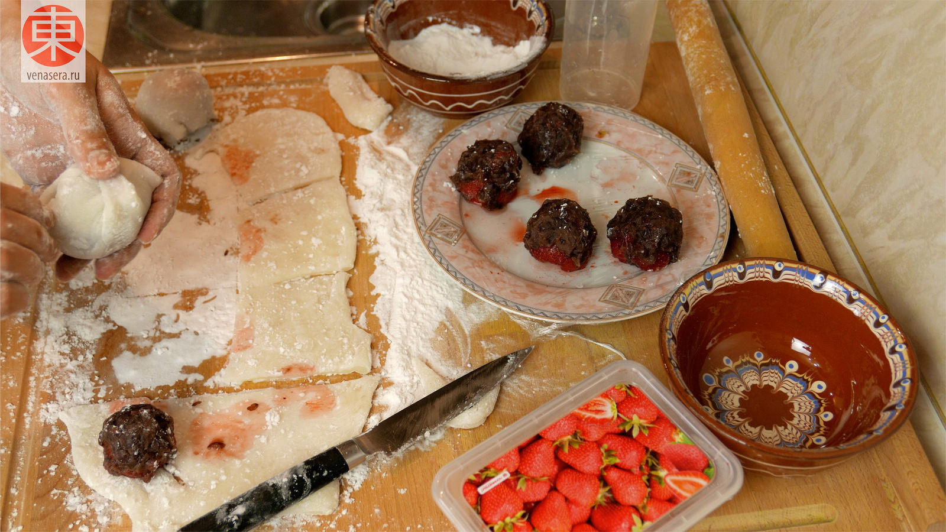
Could you tell me how long the patterned white plate is in the real world, in metres?
0.224 metres

How long would the plastic container seen at <566, 406> be if I held it up to a ruler, in metres?
0.160 metres

Would a 0.3 metres slot accommodate the decorated ceramic bowl seen at <787, 363> widthwise?
yes

Grasp planning: width of the white dough ball seen at <99, 208>, in metres?
0.073 metres

